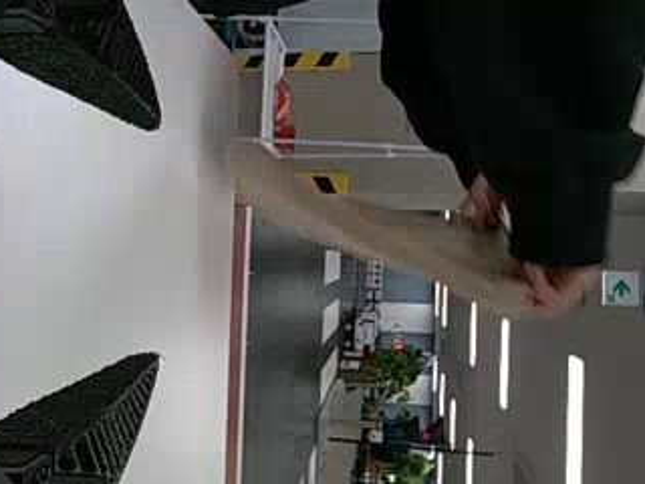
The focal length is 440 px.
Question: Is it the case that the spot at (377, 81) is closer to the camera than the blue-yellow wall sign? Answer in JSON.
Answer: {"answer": null}

Question: Find a green exit sign and give the pixel. Answer in JSON.
Answer: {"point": [623, 289]}

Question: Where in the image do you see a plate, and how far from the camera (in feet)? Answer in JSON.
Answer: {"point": null, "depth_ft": null}

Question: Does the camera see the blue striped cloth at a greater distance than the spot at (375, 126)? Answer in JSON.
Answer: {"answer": null}

